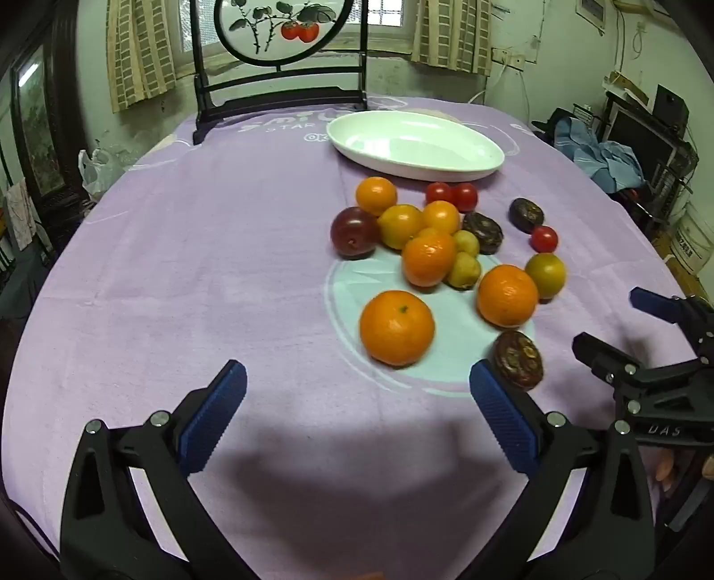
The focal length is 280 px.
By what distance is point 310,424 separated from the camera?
13.4 centimetres

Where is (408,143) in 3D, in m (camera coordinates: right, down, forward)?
(0.080, -0.215, 0.378)

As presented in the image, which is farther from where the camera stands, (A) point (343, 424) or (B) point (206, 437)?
(A) point (343, 424)

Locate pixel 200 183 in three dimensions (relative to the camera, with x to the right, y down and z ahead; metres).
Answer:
(-0.202, -0.130, 0.296)

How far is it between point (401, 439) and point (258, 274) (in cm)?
15.4

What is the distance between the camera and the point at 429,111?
1.608ft

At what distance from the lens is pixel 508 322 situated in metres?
0.16

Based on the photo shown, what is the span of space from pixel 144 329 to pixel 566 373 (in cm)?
31.8

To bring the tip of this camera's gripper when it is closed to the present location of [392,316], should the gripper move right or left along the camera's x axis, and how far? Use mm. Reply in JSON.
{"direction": "right", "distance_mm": 19}

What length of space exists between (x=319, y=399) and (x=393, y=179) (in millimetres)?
254

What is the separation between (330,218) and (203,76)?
1.614 feet

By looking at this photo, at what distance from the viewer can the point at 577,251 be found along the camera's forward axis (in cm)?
23.5

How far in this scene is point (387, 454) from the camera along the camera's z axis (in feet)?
0.40

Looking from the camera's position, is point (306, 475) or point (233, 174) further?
point (233, 174)

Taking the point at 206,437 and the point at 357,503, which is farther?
the point at 357,503

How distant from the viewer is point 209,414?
2.92 inches

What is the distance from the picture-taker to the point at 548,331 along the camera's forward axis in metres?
0.17

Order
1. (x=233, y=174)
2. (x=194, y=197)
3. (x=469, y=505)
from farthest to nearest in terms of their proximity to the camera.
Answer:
(x=233, y=174) > (x=194, y=197) > (x=469, y=505)

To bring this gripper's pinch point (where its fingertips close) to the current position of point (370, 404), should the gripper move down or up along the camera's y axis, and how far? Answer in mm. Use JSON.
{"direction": "down", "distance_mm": 33}

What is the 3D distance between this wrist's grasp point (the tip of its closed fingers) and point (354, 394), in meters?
0.03

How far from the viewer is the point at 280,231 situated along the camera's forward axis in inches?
9.33

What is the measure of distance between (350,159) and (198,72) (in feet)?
1.37

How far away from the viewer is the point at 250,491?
0.10 meters

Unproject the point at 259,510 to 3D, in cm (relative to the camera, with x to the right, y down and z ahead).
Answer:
(-5.0, 11.6, 9.8)

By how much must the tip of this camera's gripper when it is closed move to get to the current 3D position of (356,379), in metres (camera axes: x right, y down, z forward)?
(0.000, 0.020, 0.022)

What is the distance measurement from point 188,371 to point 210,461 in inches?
2.41

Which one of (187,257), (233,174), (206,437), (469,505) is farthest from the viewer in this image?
(233,174)
